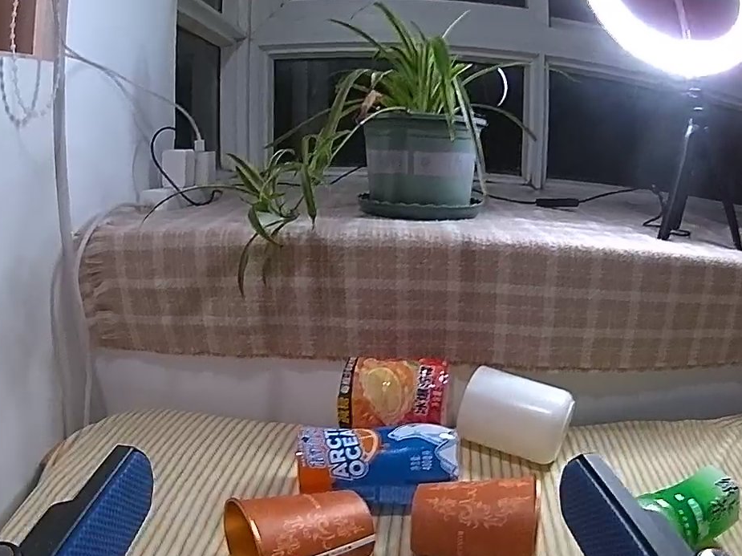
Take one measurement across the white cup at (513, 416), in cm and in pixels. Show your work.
Real span ~ 7.2 cm
Opposite edges: (502, 454), (525, 377)
Apparent span = sqrt((525 - 502)**2 + (454 - 377)**2) = 80 px
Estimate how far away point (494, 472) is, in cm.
41.2
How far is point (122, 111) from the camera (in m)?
0.55
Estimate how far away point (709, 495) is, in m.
0.27
